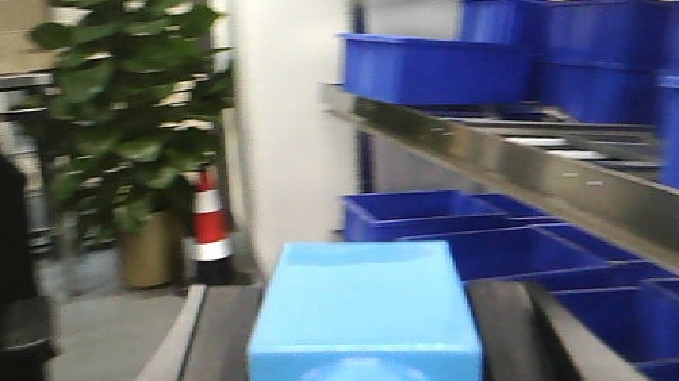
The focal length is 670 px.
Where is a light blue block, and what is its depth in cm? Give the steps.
Location: (364, 303)
Opposite edges: (248, 370), (483, 370)
Size in pixels = 483 - 248 = 235 px
Actual size ≈ 3.1 cm
Distance = focal length * actual size / size in pixels = 670 * 3.1 / 235 = 8.8 cm
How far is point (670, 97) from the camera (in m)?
0.937
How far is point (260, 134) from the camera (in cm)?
242.1
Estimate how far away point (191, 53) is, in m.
2.697
